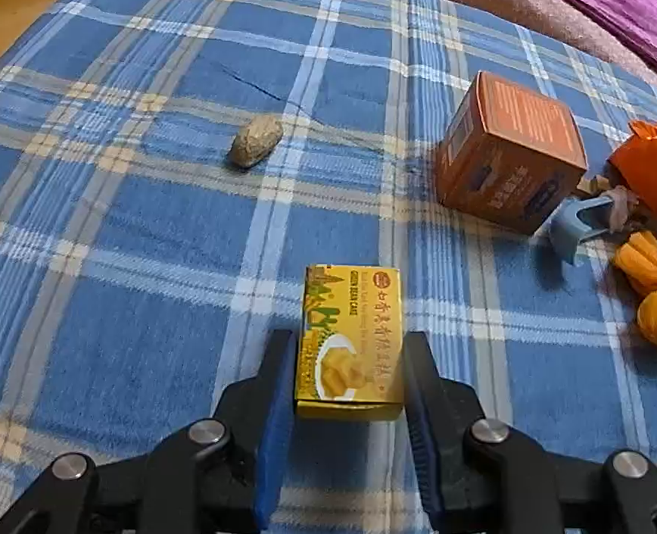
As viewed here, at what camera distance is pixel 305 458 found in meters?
0.129

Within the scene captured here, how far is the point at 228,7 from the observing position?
249 mm

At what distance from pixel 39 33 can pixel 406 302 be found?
0.242m

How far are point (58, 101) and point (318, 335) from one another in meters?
0.167

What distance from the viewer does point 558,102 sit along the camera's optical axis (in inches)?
7.14

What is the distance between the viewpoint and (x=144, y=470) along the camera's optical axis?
76 mm

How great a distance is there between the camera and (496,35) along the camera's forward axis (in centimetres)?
30.1

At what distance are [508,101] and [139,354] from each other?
166 mm

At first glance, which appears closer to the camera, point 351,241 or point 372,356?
point 372,356

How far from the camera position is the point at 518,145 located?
158 mm

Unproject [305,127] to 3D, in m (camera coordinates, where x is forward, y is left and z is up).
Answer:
(0.202, 0.011, 0.062)

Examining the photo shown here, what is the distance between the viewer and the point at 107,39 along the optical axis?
213mm

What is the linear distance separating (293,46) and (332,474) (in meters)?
0.214

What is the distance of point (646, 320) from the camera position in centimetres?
16.4

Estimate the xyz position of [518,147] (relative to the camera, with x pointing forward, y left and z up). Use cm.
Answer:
(15.9, -7.0, 4.4)

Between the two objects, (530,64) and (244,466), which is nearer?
(244,466)

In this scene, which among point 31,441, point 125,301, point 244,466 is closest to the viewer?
point 244,466

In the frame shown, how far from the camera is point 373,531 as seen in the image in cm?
12.0

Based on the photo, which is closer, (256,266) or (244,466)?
(244,466)

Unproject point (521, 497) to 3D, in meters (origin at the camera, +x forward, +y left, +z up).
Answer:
(0.063, -0.030, -0.037)

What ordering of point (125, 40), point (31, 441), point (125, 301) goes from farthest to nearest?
point (125, 40) > point (125, 301) > point (31, 441)

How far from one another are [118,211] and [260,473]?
12.0cm

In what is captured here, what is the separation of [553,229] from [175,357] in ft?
0.510
